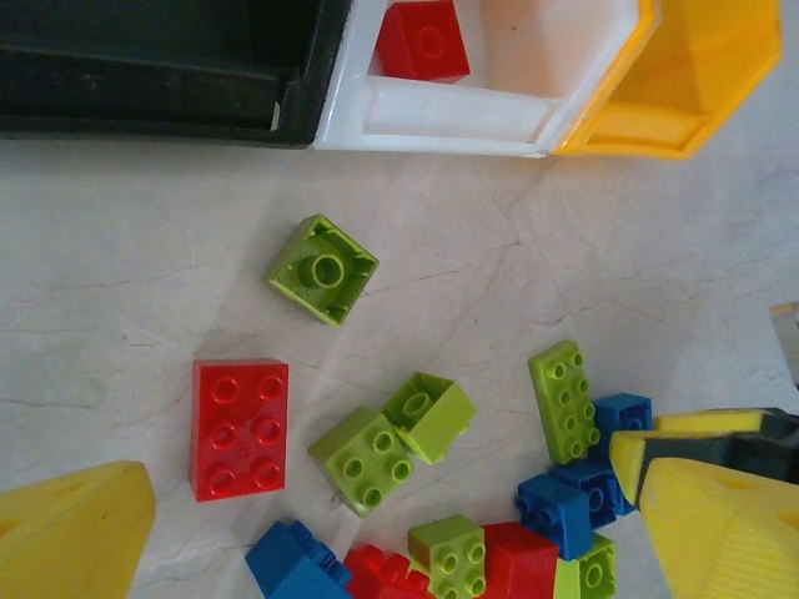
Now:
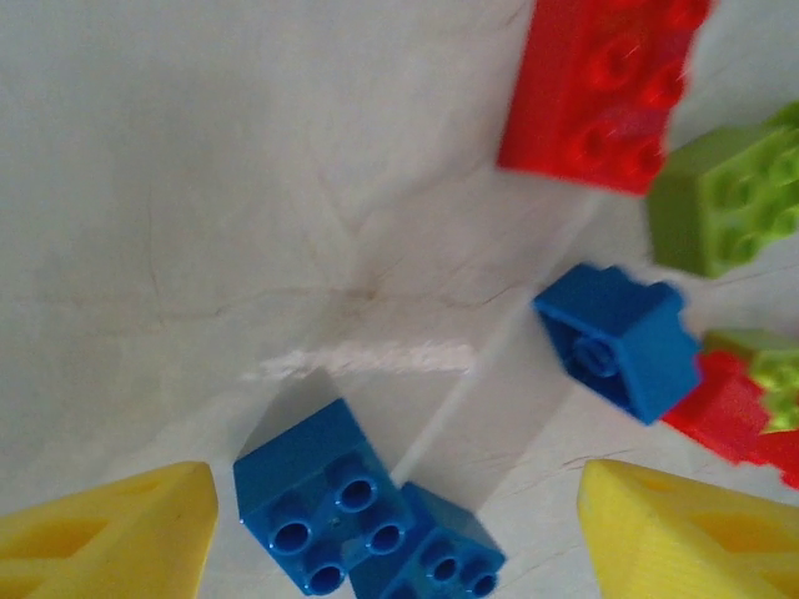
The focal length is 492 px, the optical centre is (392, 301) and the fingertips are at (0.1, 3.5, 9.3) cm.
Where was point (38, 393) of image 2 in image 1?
out of view
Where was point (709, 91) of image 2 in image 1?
[346, 387]
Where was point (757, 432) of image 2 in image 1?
out of view
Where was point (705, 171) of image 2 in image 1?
[328, 458]
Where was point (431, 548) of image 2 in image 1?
out of view
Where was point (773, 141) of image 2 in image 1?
[374, 425]
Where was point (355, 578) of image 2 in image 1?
out of view
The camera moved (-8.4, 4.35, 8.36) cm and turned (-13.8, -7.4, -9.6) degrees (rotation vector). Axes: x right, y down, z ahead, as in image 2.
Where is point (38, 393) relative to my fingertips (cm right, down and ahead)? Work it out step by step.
Same point in image 1: out of view, so can't triangulate
Depth by eye ≈ 9.8 cm
Right of the camera ≈ -7.2 cm
Down from the camera ≈ 1.9 cm
From the fingertips = (right, down, depth) - fingertips = (-7.2, 1.9, 9.8) - (0.1, 3.5, 9.3) = (-7.3, -1.6, 0.5) cm
Would the fingertips close on that exact spot? no
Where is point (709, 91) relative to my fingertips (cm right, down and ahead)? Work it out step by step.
Same point in image 1: (346, 387)
Lens distortion: small
Without the rotation = (346, 387) rotated by (13.8, 7.4, 9.6) degrees = (406, 264)
Shift in x = 406 - 709 = -303 px
Pixels from centre = 406 - 392 = 14 px
Depth = (focal length * move right - pixels from centre * move ahead) / shift = (492 * (-8.4) - 14 * 8.36) / (-303) = (-4132.8 - 117.04) / (-303) = -4249.84 / (-303) = 14.0 cm
Right of the camera ≈ 9.2 cm
Down from the camera ≈ -6.1 cm
From the fingertips = (right, down, depth) - fingertips = (9.2, -6.1, 14.0) - (0.1, 3.5, 9.3) = (9.1, -9.6, 4.7) cm
Would the fingertips close on that exact spot? no
